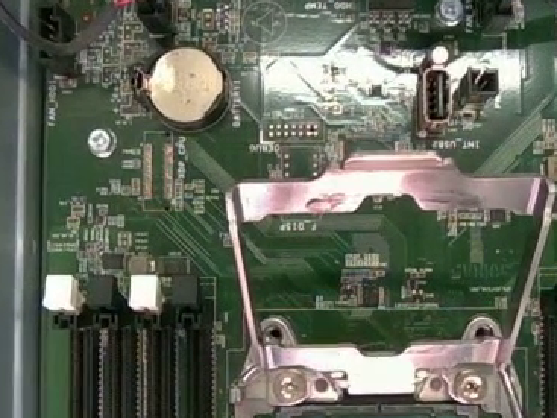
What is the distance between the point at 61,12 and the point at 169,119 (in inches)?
1.54

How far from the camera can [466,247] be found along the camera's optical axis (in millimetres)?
157

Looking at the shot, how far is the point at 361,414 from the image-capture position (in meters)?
0.150

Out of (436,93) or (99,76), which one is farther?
(99,76)

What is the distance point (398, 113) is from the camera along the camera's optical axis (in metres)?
0.163

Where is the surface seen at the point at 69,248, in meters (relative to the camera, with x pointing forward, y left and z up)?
(0.167, 0.056, -0.011)

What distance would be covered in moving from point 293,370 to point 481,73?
0.298ft

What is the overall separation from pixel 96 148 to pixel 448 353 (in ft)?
0.356

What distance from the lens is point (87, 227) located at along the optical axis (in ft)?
0.549

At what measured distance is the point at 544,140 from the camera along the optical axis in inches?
6.24

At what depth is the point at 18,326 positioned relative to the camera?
0.159m

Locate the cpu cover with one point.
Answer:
(384,187)

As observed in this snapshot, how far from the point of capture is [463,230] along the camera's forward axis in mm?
158

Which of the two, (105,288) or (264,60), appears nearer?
(105,288)

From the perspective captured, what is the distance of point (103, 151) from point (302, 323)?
0.232 ft

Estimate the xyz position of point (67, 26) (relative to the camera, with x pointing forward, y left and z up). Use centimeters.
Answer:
(16.7, 5.5, 4.8)

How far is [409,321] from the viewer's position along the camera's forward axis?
0.157 meters
